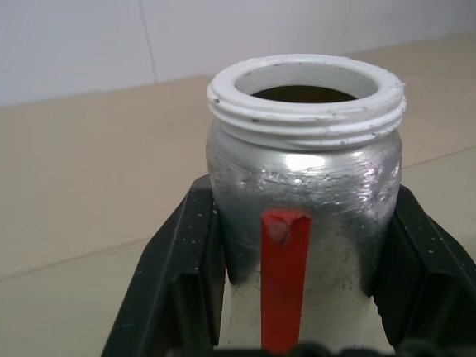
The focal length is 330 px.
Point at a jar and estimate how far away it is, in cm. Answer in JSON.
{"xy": [321, 159], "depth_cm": 5.9}
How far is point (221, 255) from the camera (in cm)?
7.4
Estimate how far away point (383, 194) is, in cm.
6.3
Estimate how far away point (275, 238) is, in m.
0.06
